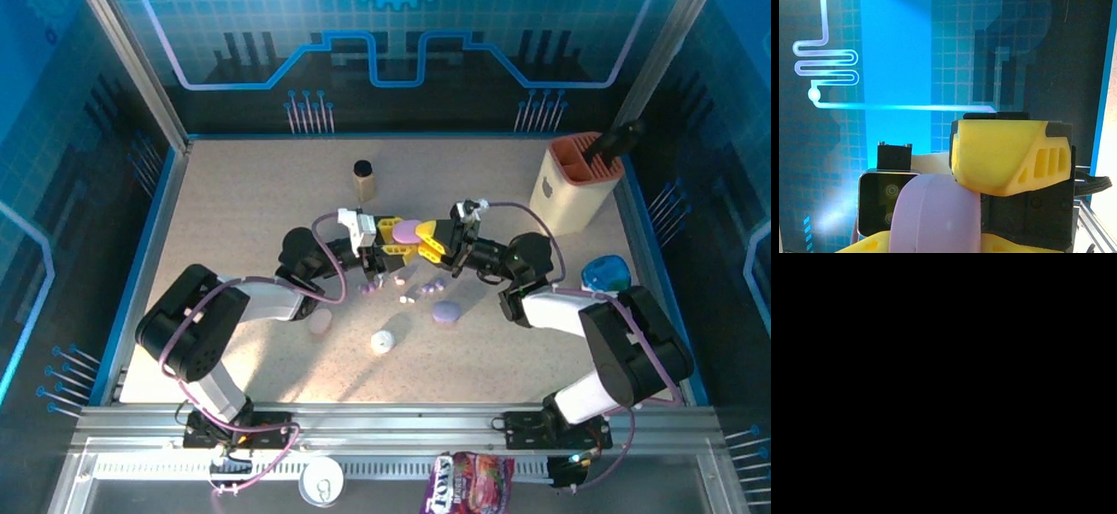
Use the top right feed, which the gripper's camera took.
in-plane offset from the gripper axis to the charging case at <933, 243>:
left 2 millimetres, up 16 millimetres
